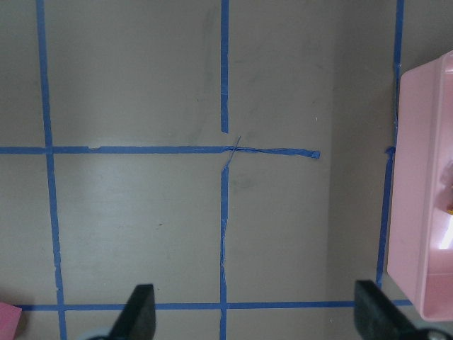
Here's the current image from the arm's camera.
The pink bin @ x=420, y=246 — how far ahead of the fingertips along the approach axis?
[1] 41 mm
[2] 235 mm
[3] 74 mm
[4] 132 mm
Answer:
[2]
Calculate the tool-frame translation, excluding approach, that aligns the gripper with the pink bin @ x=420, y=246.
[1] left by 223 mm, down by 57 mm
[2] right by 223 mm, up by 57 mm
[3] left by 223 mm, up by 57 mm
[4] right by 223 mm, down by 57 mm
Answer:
[4]
